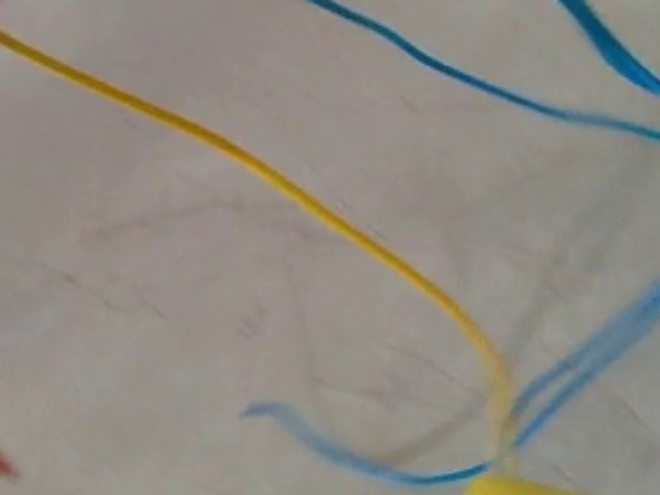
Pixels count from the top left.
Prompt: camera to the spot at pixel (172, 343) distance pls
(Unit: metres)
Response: 0.324

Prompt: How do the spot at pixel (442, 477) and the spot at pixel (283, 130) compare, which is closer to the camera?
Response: spot at pixel (442, 477)

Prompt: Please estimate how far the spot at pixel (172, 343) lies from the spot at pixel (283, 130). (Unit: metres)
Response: 0.088

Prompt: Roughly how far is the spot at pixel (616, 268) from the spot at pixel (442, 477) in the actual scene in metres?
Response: 0.074

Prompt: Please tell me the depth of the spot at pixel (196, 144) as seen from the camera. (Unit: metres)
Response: 0.359

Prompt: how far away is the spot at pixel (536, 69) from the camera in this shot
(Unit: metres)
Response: 0.305

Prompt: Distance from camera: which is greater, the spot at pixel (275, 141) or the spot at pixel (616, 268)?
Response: spot at pixel (275, 141)

